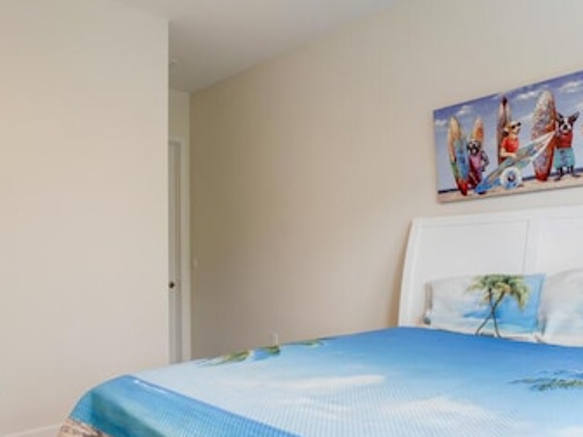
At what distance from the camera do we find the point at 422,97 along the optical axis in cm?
336

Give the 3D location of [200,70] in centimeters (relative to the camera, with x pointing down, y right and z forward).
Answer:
(-133, -83, 467)

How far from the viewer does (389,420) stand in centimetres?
115

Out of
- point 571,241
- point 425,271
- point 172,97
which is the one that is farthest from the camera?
point 172,97

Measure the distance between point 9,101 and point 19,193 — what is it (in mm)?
537

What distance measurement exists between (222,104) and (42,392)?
301cm

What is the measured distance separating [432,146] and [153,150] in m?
1.94

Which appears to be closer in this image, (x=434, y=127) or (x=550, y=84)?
(x=550, y=84)

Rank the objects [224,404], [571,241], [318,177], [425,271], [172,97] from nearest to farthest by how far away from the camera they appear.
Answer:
[224,404], [571,241], [425,271], [318,177], [172,97]

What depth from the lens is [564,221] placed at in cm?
264

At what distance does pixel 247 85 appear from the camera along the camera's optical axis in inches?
183

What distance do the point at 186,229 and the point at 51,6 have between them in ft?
8.13

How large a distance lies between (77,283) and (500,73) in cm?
290

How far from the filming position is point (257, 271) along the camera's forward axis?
444 cm

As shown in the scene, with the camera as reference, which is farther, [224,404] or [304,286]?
[304,286]

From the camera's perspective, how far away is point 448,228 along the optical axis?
3101mm

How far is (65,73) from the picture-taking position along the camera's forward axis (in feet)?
10.6

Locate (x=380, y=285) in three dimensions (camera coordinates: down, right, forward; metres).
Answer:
(0.48, 0.63, 3.53)

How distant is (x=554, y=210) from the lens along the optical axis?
8.82ft

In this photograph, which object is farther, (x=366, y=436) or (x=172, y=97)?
(x=172, y=97)

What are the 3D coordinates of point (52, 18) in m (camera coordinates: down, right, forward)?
(-1.23, -1.48, 3.22)

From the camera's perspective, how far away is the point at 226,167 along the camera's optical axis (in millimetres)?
4847

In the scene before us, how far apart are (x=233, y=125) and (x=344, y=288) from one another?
6.50 ft
